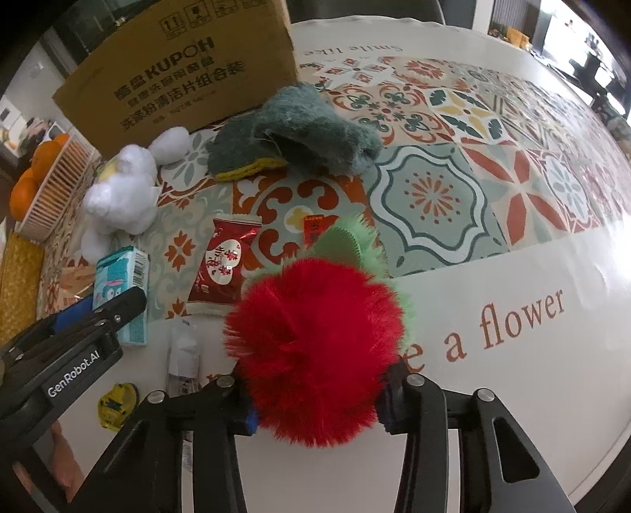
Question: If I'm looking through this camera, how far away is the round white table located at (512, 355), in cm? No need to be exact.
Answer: 11

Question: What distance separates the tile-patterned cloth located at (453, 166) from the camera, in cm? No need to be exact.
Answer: 15

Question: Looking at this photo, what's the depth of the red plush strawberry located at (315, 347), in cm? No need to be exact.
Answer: 7

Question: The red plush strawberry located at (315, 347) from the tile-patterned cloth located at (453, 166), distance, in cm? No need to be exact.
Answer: 17

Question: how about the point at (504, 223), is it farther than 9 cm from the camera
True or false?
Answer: true

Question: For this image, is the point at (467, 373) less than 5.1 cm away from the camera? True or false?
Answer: false

